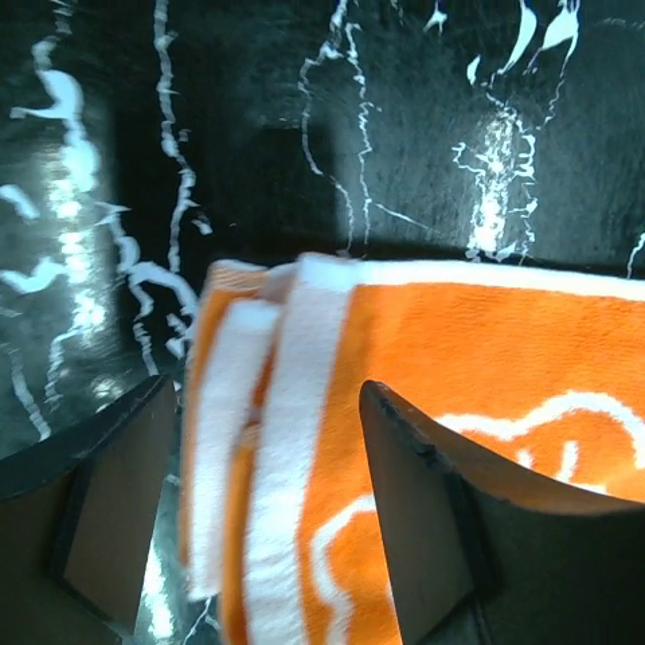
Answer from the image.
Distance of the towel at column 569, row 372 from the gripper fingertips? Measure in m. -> 0.099m
